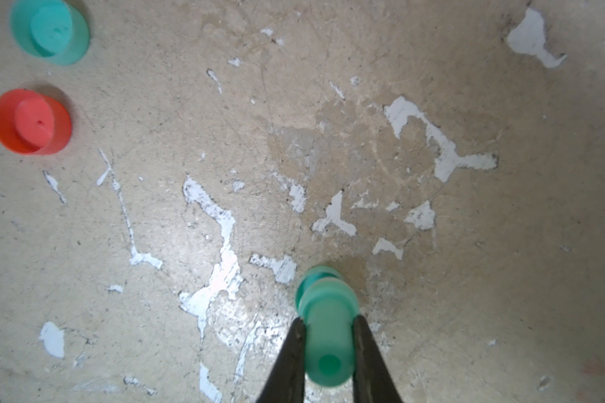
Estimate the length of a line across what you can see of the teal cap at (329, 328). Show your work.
Real size ≈ 4.9 cm
Edges: (321, 265), (338, 385)
Apparent size = √((338 − 321)² + (385 − 265)²) = 121 px
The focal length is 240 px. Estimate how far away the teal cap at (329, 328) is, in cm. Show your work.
Depth = focal length × real size ÷ apparent size = 240 × 4.9 ÷ 121 = 9.7 cm
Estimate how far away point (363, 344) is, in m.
0.078
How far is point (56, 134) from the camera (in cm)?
10.7
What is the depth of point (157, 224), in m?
0.117
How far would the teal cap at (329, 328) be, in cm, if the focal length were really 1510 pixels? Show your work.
Depth = focal length × real size ÷ apparent size = 1510 × 4.9 ÷ 121 = 61.1 cm
